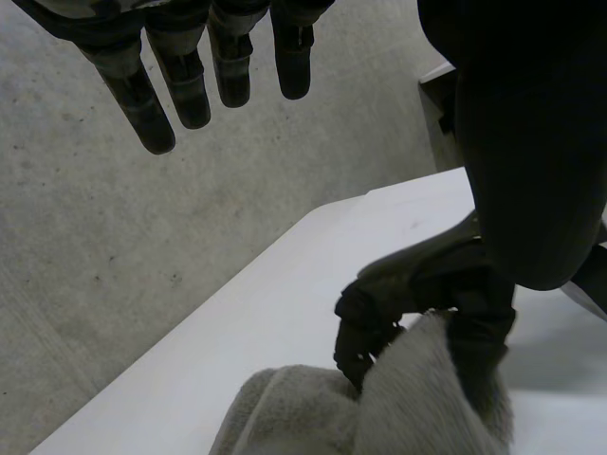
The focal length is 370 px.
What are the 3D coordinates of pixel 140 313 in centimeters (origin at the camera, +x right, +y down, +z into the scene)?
(-28.6, 14.5, 64.9)

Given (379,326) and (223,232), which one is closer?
(379,326)

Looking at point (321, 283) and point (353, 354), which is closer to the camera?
point (353, 354)

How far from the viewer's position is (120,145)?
2.179 ft

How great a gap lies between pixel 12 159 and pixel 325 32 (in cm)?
96.3

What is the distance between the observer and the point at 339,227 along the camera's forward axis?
0.757 meters

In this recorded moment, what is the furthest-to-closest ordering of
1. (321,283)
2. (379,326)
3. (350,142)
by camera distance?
(350,142) → (321,283) → (379,326)

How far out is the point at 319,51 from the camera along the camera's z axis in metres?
1.141

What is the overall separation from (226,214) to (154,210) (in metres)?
0.160

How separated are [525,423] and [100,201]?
0.647 meters

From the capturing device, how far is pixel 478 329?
0.658 feet

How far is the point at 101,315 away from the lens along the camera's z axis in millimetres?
603

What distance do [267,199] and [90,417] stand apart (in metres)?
0.555

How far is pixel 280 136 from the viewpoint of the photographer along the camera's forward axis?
3.161 feet

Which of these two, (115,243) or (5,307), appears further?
(115,243)

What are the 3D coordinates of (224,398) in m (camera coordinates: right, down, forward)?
(-0.088, 0.184, 0.406)

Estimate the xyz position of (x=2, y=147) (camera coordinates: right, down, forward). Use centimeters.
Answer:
(-44.1, -12.2, 53.9)

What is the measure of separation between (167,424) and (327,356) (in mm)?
197

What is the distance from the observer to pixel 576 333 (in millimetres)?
279

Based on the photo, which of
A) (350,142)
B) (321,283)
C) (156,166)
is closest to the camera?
(321,283)

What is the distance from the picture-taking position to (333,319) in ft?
1.479

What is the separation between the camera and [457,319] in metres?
0.205

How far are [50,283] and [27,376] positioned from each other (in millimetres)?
132
